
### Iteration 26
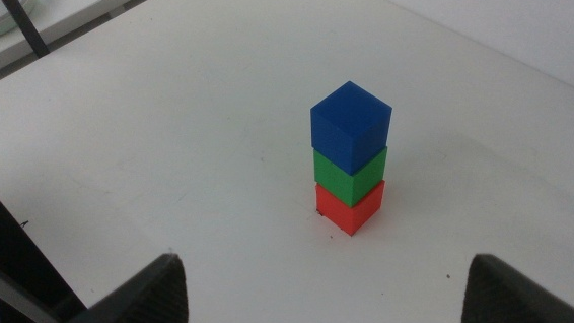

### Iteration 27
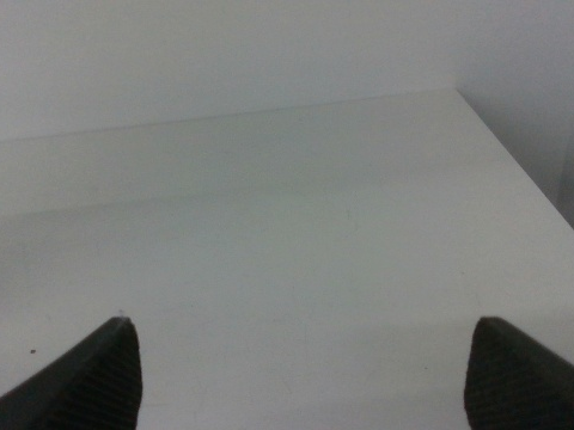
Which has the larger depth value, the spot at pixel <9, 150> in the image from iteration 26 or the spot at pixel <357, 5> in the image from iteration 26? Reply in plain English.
The spot at pixel <357, 5> in the image from iteration 26 is more distant.

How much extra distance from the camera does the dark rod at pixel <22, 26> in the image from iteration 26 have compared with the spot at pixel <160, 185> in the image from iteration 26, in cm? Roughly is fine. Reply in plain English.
Depth difference is 13 cm.

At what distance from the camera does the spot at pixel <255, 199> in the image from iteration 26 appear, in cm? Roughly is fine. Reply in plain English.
Close to 51 cm.

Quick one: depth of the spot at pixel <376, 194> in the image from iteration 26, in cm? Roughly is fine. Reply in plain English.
Estimated at 46 cm.

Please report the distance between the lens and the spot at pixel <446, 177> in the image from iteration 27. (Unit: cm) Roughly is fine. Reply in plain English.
It's roughly 47 cm from the lens.

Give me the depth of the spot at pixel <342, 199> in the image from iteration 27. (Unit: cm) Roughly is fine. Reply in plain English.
Roughly 45 cm.

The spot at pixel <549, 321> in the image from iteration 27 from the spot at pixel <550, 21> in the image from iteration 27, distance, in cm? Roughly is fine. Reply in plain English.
roughly 41 cm

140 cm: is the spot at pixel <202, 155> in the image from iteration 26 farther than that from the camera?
no

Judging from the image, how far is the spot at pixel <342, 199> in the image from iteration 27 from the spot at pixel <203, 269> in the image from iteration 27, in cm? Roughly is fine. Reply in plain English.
Around 14 cm.

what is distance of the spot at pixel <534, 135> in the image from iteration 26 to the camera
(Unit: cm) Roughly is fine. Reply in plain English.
56 cm or so.

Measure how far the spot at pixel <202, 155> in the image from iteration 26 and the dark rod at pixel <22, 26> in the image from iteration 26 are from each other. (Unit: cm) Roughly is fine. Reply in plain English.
Around 35 cm.

